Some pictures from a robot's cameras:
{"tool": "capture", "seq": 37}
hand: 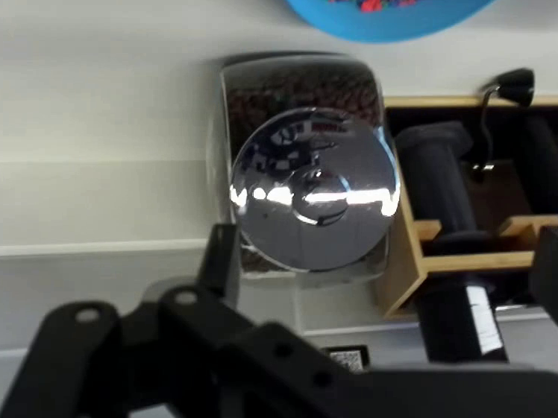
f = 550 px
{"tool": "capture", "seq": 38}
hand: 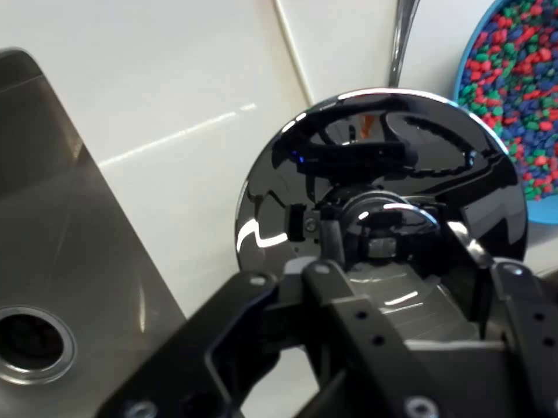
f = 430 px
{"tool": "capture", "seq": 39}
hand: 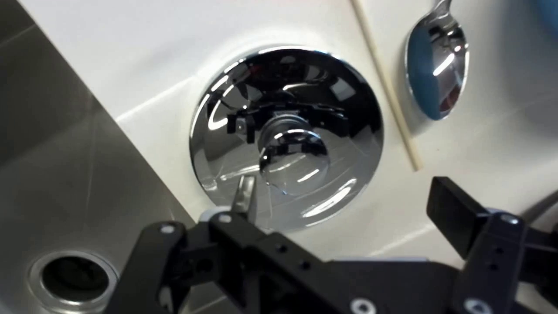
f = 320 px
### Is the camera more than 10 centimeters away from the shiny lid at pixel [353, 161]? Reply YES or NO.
YES

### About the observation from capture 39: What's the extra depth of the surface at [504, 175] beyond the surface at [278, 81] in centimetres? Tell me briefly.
About 6 centimeters.

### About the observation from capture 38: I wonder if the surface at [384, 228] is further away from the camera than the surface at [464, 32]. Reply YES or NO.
NO

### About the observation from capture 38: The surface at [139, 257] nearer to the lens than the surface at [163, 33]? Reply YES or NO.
NO

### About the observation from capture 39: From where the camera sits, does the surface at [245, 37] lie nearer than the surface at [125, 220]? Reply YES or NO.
YES

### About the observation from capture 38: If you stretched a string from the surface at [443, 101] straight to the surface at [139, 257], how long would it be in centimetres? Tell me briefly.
Just about 45 centimeters.

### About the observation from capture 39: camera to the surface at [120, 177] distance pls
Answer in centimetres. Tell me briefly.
It's roughly 42 centimeters from the lens.

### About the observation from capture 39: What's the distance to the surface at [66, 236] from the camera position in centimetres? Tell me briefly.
It's roughly 44 centimeters from the lens.

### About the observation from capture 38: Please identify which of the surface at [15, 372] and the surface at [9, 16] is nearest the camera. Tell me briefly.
The surface at [9, 16], by the look of it.

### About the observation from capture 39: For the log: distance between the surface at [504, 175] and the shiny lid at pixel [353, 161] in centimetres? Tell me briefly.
Somewhere around 13 centimeters.

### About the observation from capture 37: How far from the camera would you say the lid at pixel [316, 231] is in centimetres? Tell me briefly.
Estimated at 40 centimeters.

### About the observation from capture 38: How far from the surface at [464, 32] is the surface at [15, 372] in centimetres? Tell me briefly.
67 centimeters

